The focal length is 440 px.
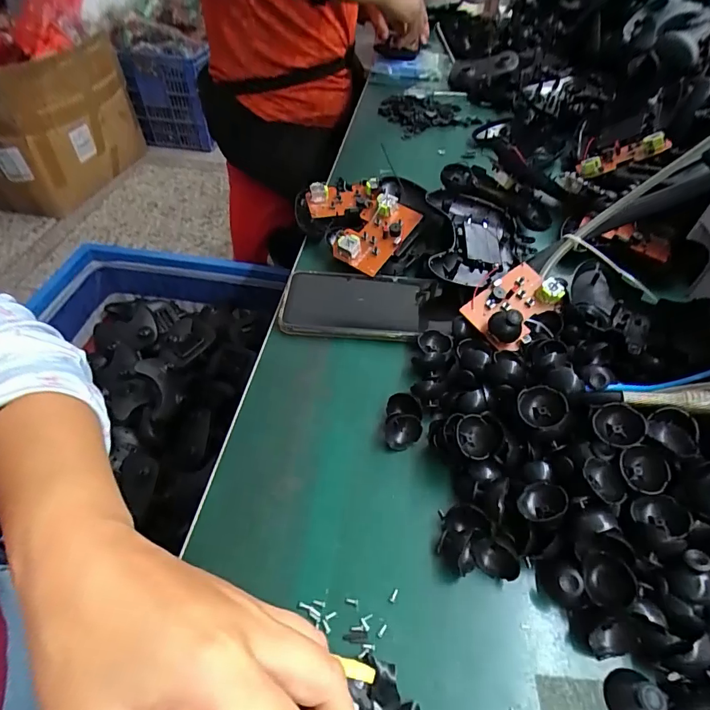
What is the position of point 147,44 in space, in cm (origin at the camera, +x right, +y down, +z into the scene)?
(-100.9, -151.0, 212.4)

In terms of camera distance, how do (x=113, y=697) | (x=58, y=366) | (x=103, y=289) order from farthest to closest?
(x=103, y=289) > (x=58, y=366) > (x=113, y=697)

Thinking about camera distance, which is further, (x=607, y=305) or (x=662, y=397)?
(x=607, y=305)

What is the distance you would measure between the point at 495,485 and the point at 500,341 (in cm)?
12.9

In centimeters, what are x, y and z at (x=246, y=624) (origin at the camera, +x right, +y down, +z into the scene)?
(-4.1, 10.3, 16.7)

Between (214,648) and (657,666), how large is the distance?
223 mm

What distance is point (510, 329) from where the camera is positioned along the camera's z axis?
0.35 metres

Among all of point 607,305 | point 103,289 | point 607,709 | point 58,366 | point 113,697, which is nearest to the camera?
point 113,697

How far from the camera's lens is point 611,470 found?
258 millimetres

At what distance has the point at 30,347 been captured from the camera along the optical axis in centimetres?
25.9

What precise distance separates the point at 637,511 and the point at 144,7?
2.84 meters

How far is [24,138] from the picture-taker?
1726mm

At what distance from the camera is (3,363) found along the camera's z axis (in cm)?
24.3

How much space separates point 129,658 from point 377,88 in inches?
41.20

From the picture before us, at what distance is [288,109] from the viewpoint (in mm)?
952

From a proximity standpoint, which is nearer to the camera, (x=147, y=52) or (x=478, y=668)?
(x=478, y=668)

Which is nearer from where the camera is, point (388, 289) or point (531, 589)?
point (531, 589)

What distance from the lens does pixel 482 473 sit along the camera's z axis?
0.933 feet

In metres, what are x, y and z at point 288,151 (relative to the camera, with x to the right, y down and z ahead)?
(-0.148, -0.453, 0.972)

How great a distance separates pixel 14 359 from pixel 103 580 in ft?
0.50

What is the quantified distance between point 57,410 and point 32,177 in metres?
2.09

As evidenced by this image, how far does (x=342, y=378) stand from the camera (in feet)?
1.15

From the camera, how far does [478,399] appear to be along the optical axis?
31.5cm
